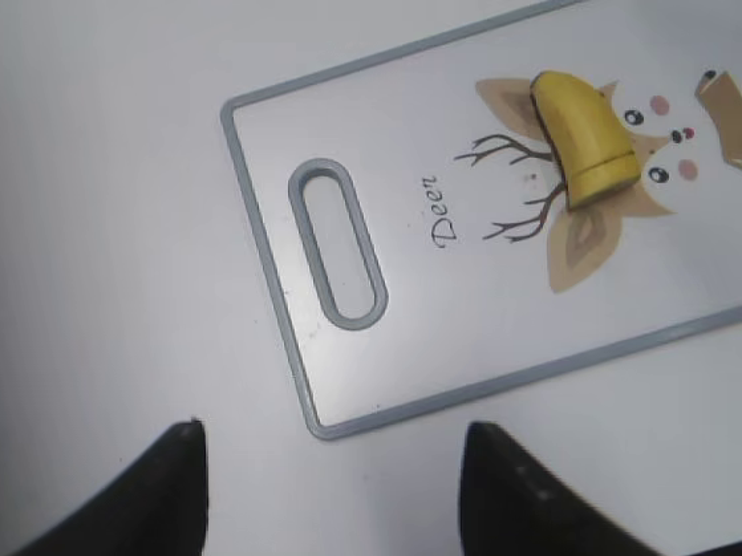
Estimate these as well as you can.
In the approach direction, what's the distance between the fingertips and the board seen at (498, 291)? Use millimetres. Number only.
249
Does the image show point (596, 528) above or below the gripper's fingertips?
below
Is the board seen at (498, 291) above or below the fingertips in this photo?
above
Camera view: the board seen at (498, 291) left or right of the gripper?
right
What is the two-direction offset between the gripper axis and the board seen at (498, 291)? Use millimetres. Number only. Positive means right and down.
[99, 59]
